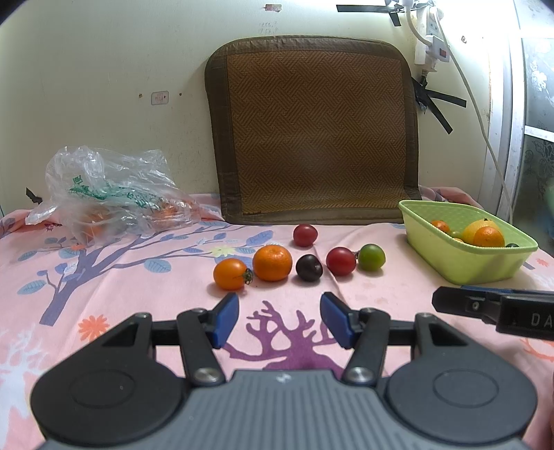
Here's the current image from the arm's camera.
Prompt: Hey, how wide's the small orange fruit seen at x=272, y=261?
a: 6 centimeters
b: 11 centimeters
c: 4 centimeters
d: 18 centimeters
Response: c

Prompt: Q: distance between the green basket seen at x=462, y=263 and the small orange fruit seen at x=272, y=261?
a: 20 centimeters
b: 10 centimeters
c: 5 centimeters
d: 40 centimeters
Response: a

